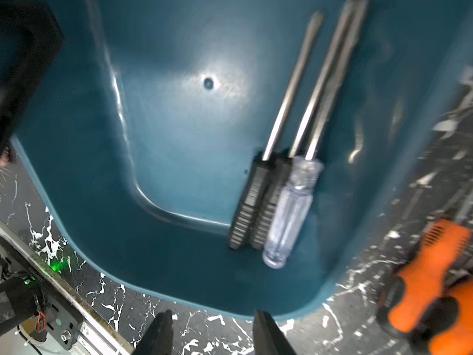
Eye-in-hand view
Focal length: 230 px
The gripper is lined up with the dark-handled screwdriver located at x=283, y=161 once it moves 4.5 cm right and 3.7 cm up.
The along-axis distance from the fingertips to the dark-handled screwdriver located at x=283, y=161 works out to 8.5 cm.
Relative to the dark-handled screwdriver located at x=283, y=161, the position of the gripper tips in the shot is lower.
